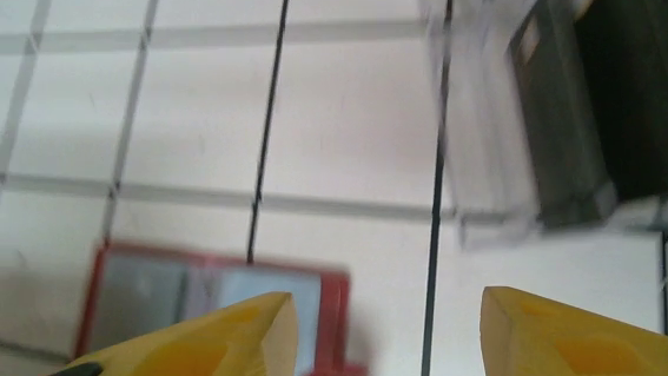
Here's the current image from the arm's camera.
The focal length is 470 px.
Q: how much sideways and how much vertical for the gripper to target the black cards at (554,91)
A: Right 0.069 meters; up 0.007 meters
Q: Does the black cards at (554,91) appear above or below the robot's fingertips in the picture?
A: Above
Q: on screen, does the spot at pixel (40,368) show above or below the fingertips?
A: Below
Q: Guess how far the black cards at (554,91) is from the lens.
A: 0.188 meters
